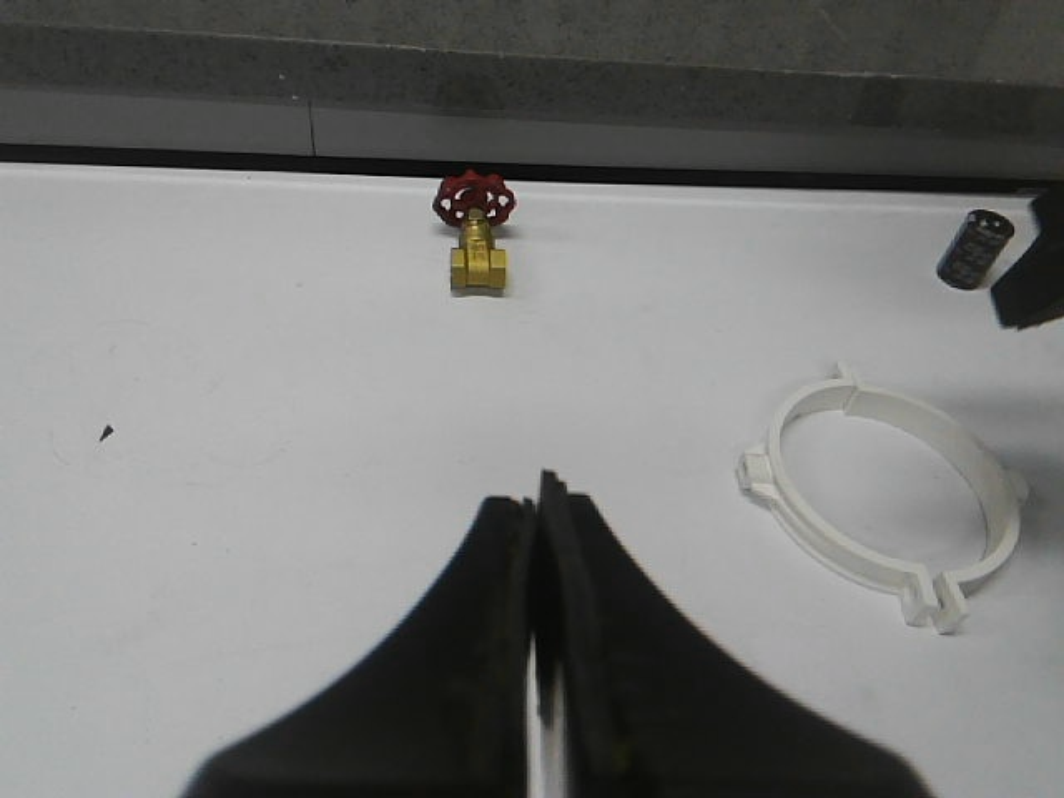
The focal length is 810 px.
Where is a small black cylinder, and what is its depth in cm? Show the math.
Position in the image: (985, 233)
Edge pixels: (955, 238), (992, 260)
Span in the image = sqrt((992 - 955)**2 + (260 - 238)**2) = 43 px
Real span ~ 2.7 cm
Distance from the camera = focal length * real span / span in the image = 810 * 2.7 / 43 = 50.9 cm
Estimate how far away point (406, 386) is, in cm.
44.4
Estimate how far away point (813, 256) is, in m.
0.553
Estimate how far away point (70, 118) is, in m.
0.533
